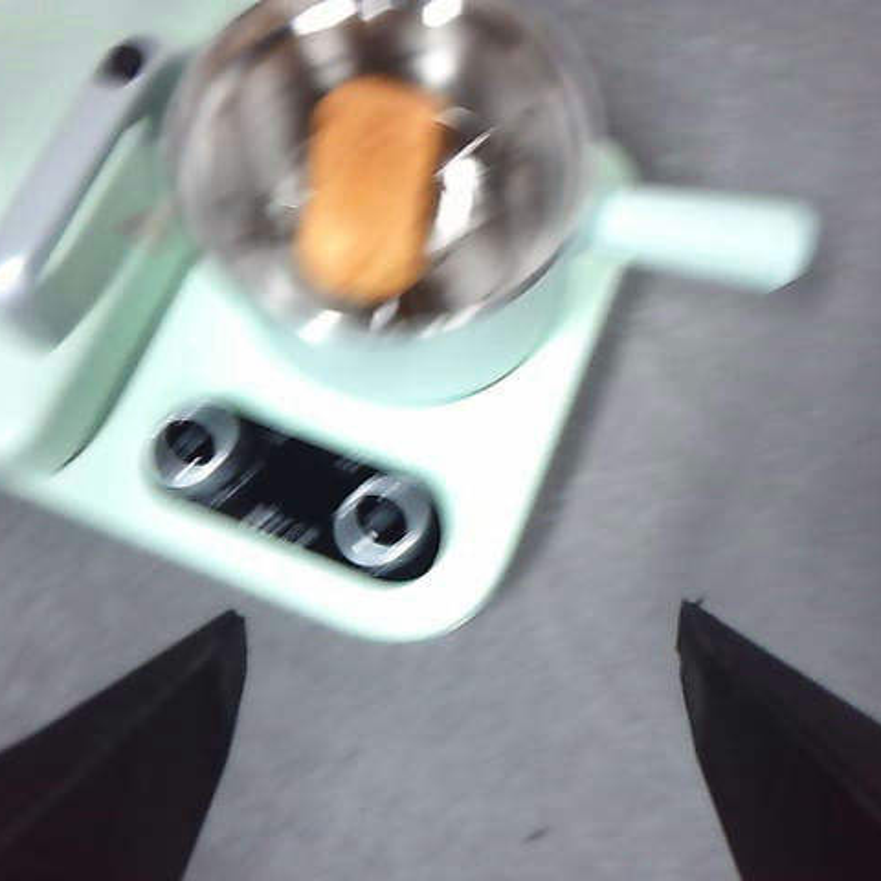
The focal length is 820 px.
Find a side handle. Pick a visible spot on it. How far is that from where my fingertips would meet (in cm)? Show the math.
Where the fingertips would meet: pixel (467, 636), depth: about 12.3 cm
Side handle: pixel (112, 100), depth: about 32.4 cm
Forward = object depth - fingertip depth = 32.4 - 12.3 = 20.1 cm
Right of the fingertips: about -13.6 cm
Down from the fingertips: about -16.1 cm
Total distance = sqrt(forward^2 + right^2 + down^2) = sqrt(20.1^2 + (-13.6)^2 + (-16.1)^2) = 29.1 cm
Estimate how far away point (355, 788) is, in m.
0.371
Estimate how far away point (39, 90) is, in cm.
37.1
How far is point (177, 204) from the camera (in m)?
0.288
